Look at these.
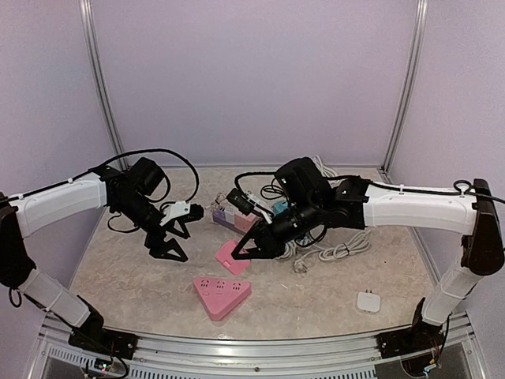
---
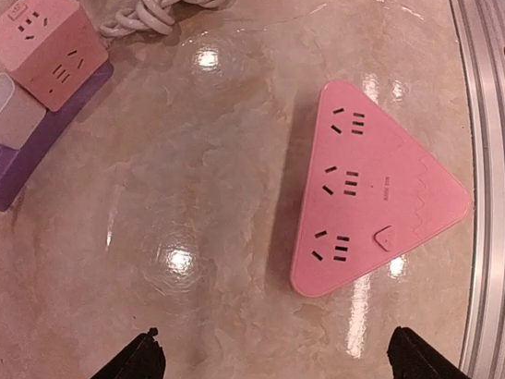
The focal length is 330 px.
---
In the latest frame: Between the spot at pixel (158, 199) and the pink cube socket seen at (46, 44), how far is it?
0.132 m
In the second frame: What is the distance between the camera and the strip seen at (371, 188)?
0.198 m
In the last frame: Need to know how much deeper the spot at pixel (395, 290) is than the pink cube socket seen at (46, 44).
0.069 m
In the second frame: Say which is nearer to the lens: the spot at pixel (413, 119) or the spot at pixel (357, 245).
The spot at pixel (357, 245)
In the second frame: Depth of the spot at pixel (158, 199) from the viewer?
0.230 m
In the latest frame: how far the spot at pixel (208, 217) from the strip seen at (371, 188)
0.113 m
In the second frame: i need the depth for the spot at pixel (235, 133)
0.240 m
